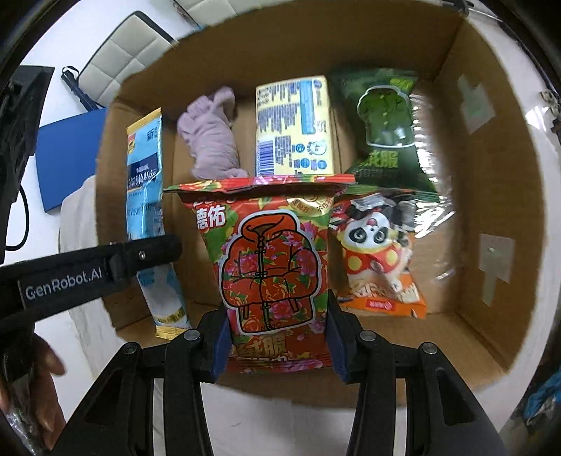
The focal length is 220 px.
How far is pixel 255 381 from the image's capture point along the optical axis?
125mm

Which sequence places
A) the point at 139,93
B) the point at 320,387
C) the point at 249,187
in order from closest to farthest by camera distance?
the point at 249,187 → the point at 320,387 → the point at 139,93

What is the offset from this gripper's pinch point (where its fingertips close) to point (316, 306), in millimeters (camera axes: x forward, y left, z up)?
(-39, -15, 6)

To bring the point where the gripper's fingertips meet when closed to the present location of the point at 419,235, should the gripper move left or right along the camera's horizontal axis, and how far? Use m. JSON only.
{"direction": "right", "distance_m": 0.112}

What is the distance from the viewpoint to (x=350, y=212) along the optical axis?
0.514 feet

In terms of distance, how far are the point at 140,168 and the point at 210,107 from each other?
0.091m

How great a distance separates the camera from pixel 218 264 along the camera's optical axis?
0.302 ft

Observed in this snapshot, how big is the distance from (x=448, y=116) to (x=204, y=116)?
0.719 feet

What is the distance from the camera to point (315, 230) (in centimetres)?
9.0

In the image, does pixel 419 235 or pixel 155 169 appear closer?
pixel 155 169

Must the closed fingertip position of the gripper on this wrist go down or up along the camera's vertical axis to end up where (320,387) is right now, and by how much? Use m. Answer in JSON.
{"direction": "down", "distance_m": 0.061}

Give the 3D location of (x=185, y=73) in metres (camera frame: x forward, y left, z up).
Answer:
(0.130, 0.079, 0.138)

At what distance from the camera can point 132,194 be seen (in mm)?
94

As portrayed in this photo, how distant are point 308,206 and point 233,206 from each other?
1.22 inches

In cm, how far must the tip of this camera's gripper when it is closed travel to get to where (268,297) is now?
4.0

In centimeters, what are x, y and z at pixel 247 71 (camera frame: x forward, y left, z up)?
(14.1, 2.8, 13.8)

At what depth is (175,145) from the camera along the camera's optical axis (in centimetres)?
21.4

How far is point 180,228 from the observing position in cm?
21.5

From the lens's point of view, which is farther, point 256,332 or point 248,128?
point 248,128

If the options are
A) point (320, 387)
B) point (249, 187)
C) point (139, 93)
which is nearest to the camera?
point (249, 187)

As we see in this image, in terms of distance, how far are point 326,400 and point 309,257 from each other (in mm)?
94

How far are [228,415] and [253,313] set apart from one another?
0.242 meters

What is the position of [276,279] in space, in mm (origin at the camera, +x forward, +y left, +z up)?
(91, 1, -18)

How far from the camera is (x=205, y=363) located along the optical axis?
66 millimetres

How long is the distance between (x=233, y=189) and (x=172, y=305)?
0.277 feet

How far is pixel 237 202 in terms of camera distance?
0.088m
